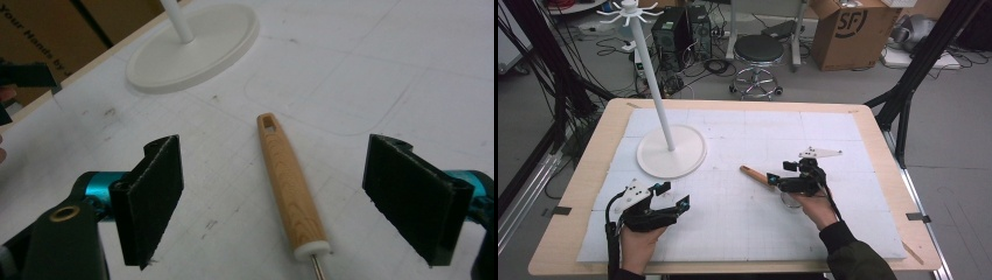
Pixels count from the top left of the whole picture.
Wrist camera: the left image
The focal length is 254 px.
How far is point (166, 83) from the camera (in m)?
0.314
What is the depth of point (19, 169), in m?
0.309
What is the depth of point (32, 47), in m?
1.515
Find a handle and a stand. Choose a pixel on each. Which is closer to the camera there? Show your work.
Handle: at (289, 187), depth: about 16.1 cm
Stand: at (194, 44), depth: about 36.2 cm
Comparison: 16.1 < 36.2
Closer: handle
